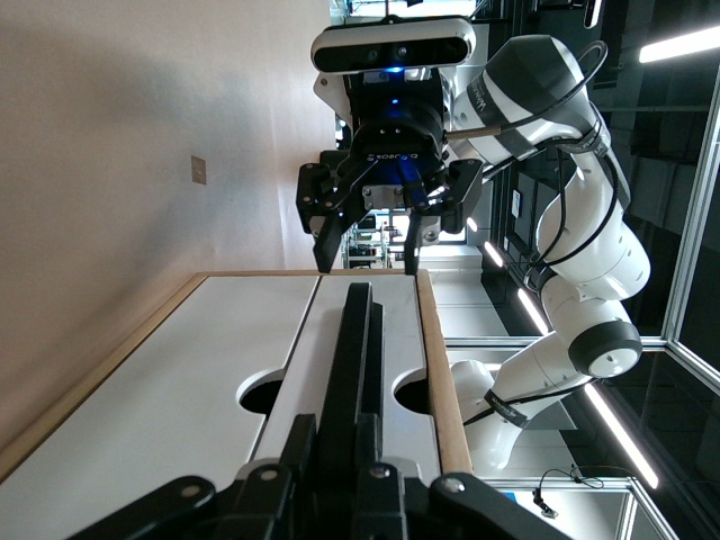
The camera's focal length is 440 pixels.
depth reading for pixel x=442, y=77	32 centimeters
pixel x=179, y=66 camera depth	36 centimeters
pixel x=38, y=493 distance from lens	19 centimeters
pixel x=619, y=329 distance from lens	58 centimeters
pixel x=570, y=135 distance to camera	48 centimeters
farther object (pixel x=246, y=312 | pixel x=339, y=457)	pixel x=246, y=312
